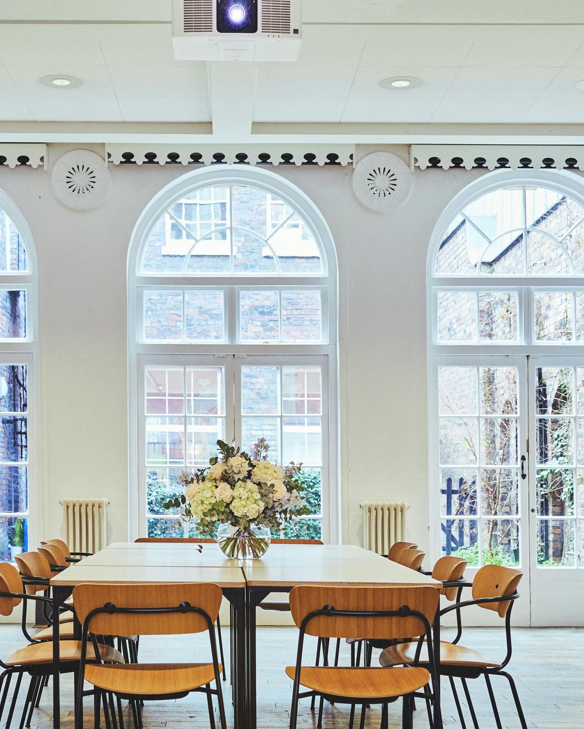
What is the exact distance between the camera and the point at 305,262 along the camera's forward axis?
23.9 ft

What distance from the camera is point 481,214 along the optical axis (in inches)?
293

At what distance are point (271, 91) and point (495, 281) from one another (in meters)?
2.58

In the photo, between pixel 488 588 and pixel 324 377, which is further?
pixel 324 377

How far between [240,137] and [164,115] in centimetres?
64

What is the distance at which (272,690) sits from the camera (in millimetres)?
4844

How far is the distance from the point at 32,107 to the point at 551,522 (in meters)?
5.44

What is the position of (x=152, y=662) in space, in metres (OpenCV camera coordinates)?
(-0.86, 1.84, 4.94)

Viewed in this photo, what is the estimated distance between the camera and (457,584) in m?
3.85

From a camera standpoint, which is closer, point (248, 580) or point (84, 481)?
point (248, 580)

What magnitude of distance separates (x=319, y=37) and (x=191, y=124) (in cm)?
179

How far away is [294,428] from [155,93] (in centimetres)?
291

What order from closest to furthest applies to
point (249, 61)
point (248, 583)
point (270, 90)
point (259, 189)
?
point (248, 583) → point (249, 61) → point (270, 90) → point (259, 189)

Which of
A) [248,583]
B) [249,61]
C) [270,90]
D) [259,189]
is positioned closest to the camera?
[248,583]

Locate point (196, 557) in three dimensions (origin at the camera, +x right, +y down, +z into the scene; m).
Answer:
(-0.50, 1.01, 4.24)

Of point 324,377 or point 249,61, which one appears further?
point 324,377

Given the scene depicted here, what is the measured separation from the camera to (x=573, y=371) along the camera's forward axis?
7353 mm

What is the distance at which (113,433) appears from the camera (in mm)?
6834

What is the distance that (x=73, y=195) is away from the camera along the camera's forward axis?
6988 millimetres

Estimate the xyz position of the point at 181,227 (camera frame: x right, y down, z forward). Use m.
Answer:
(-0.96, -1.19, 7.24)

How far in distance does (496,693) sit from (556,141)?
4.45 meters

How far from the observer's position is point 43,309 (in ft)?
22.7

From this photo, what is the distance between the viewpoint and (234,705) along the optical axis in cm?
342
